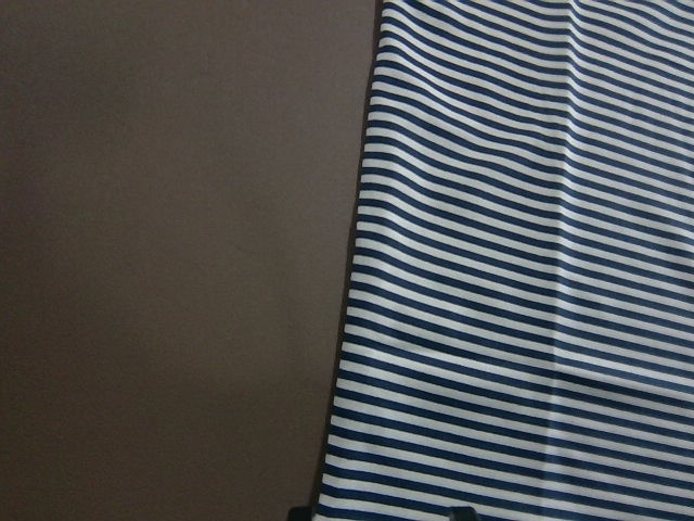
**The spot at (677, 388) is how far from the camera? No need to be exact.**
210 mm

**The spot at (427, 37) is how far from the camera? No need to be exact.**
213 mm

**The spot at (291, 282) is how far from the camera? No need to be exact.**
182 mm

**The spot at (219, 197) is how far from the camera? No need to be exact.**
181 mm

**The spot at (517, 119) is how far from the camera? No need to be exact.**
216 mm

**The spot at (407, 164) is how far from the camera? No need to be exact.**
198 mm

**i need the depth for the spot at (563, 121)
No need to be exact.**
219 mm

